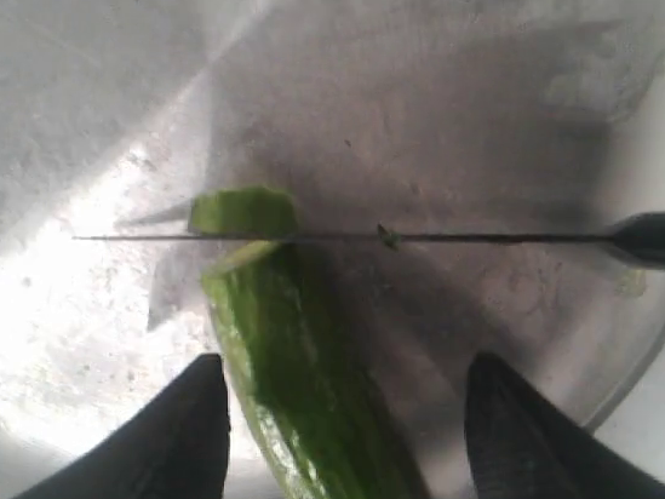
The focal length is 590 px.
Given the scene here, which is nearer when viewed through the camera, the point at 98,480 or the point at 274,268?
the point at 98,480

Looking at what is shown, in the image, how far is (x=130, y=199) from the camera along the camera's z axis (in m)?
0.147

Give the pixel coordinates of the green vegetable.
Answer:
(313, 412)

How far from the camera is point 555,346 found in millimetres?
152

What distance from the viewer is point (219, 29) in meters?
0.142

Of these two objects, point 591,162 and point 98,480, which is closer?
point 98,480

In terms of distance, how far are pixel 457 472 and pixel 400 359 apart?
0.033 m

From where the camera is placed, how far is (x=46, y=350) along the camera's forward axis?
0.495ft

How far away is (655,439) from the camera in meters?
0.158

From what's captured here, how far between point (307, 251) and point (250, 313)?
0.027 meters

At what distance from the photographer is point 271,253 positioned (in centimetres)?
13.0

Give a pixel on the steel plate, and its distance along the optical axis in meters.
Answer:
(476,109), 0.145 meters

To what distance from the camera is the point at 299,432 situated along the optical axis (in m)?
0.128

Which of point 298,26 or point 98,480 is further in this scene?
point 298,26

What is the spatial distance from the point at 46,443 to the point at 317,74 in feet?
0.374

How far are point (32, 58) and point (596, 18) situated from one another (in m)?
0.134

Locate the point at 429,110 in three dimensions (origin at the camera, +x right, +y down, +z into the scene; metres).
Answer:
(0.024, -0.034, 0.145)

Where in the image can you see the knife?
(320, 236)

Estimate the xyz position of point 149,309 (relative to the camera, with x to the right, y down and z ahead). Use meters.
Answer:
(-0.046, 0.015, 0.150)

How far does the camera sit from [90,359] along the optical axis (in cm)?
15.1
